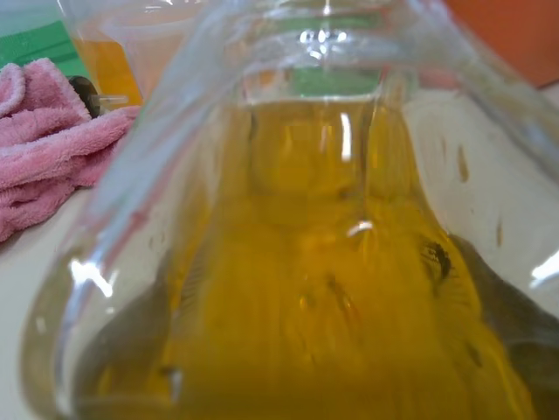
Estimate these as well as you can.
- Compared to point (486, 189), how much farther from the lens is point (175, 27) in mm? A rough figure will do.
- 50 mm.
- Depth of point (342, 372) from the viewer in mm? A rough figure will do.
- 76 mm.
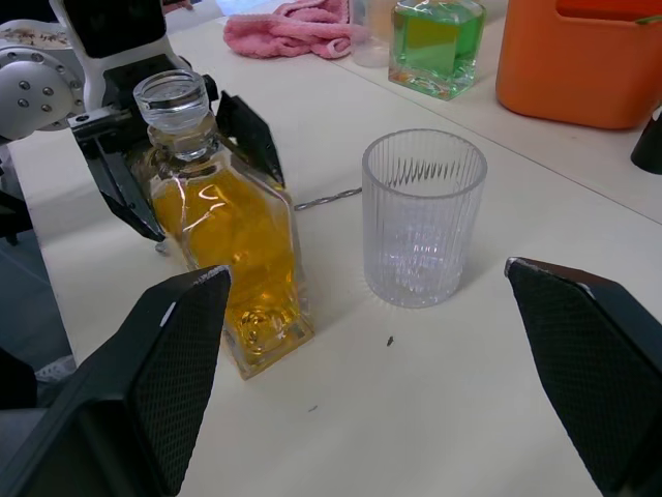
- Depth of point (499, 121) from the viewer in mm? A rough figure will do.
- 419 mm.
